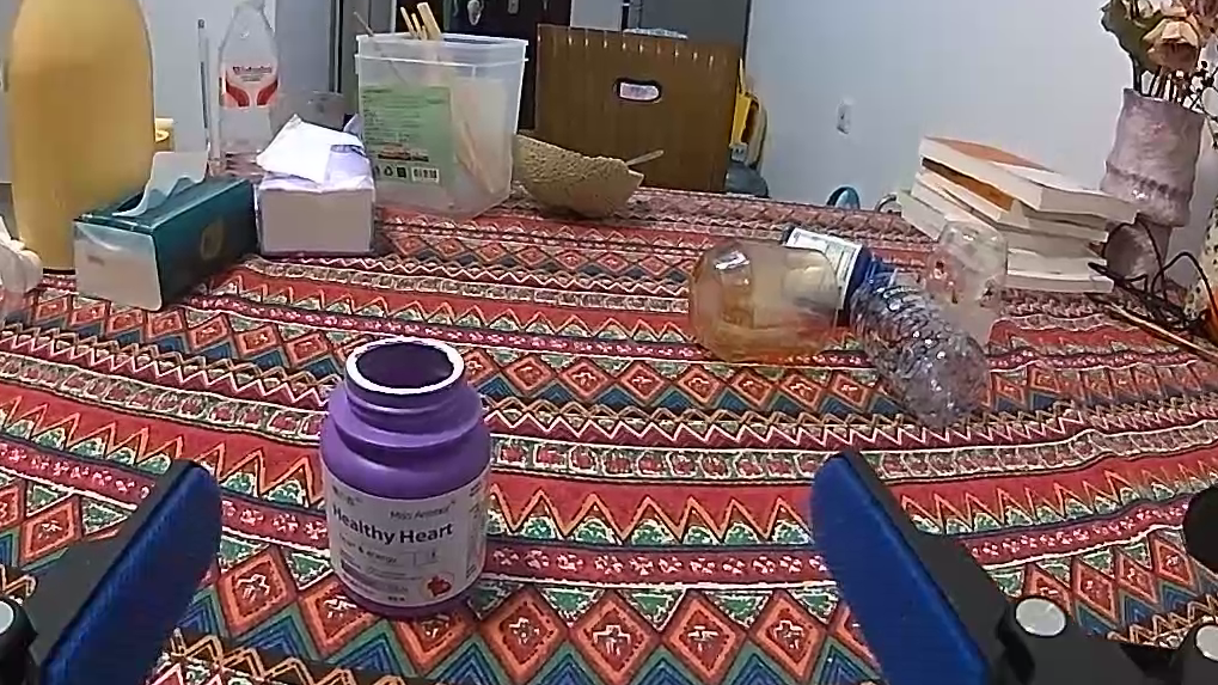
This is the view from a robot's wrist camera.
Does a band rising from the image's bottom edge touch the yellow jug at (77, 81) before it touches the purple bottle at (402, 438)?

No

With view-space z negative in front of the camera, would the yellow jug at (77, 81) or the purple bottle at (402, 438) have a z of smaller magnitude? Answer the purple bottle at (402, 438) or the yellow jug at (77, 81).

The purple bottle

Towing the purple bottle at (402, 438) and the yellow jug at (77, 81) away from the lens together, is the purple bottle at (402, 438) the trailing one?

Yes

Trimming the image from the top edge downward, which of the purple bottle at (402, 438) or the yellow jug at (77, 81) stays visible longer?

The purple bottle

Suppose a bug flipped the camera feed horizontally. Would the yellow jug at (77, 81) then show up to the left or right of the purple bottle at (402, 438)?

Right

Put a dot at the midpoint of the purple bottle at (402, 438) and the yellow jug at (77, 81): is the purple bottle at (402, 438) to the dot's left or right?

Right

